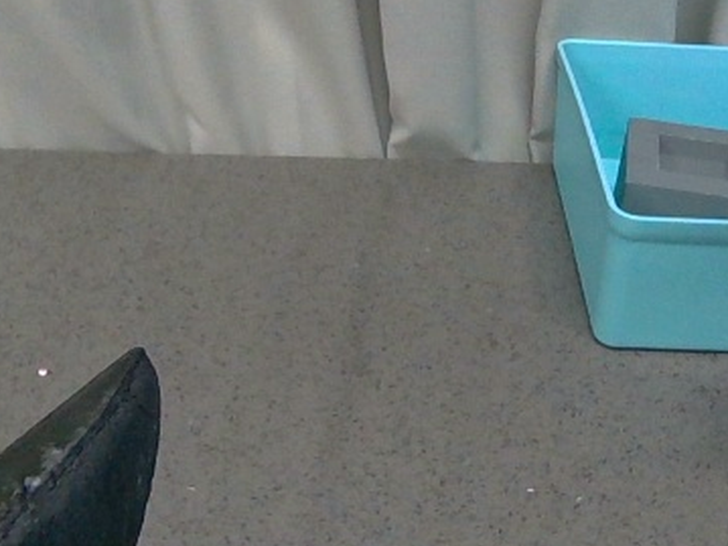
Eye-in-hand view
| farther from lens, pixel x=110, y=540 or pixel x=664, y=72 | Pixel x=664, y=72. |
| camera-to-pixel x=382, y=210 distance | 608 millimetres. |
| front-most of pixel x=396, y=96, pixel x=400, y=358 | Pixel x=400, y=358. |
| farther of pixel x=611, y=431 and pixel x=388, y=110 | Pixel x=388, y=110. |
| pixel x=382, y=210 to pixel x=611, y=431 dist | 247 millimetres. |
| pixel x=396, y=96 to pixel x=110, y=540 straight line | 555 millimetres. |
